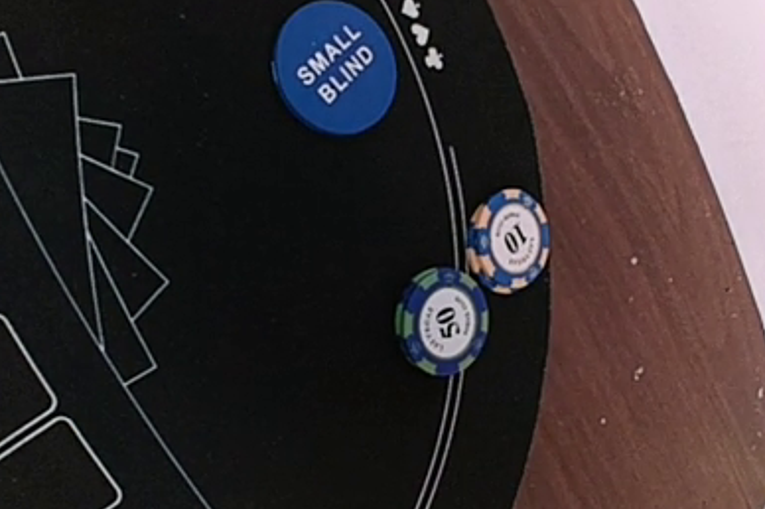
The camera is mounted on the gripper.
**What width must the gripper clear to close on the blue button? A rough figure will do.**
about 5cm

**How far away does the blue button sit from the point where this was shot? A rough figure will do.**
about 23cm

